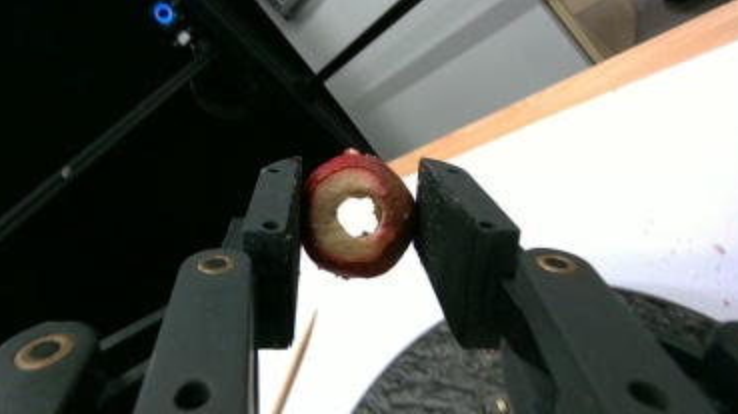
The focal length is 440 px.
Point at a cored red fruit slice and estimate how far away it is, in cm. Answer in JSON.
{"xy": [353, 177], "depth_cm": 10.4}
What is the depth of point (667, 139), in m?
0.249
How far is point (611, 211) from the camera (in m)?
0.241
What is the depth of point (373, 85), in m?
1.558
